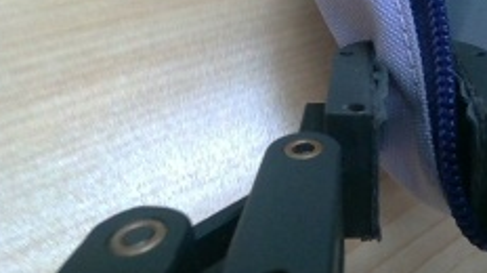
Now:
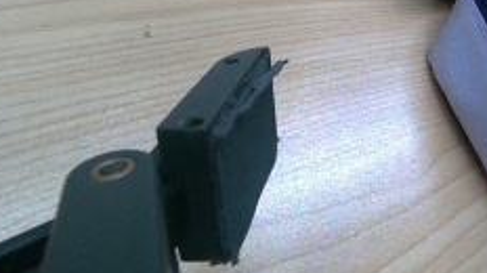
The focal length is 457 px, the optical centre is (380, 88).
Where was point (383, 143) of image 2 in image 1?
[233, 164]
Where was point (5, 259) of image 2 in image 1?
on the gripper
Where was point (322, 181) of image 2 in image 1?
hidden
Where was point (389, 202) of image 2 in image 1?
hidden
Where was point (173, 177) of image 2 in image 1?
on the gripper
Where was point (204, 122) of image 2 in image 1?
on the gripper
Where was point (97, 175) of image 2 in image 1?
on the gripper
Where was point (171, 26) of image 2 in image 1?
out of view
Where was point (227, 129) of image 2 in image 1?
on the gripper
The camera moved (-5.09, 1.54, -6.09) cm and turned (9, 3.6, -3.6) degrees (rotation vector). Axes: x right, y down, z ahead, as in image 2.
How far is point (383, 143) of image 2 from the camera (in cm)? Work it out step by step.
Same point in image 1: (233, 164)
Lens distortion: small
With the camera's turn undone = (233, 164) rotated by (-9, -3.6, 3.6) degrees = (187, 232)
Shift in x = 187 - 383 = -196 px
Pixels from centre = 187 - 380 = -193 px
Depth = (focal length · move right - pixels from centre · move ahead) / shift = (457 · (-5.09) - (-193) · (-6.09)) / (-196) = (-2326.13 - 1175.37) / (-196) = -3501.5 / (-196) = 17.9 cm
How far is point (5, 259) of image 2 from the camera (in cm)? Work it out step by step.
Same point in image 1: it moves with the camera, so can't triangulate
Estimated depth ≈ 6.2 cm
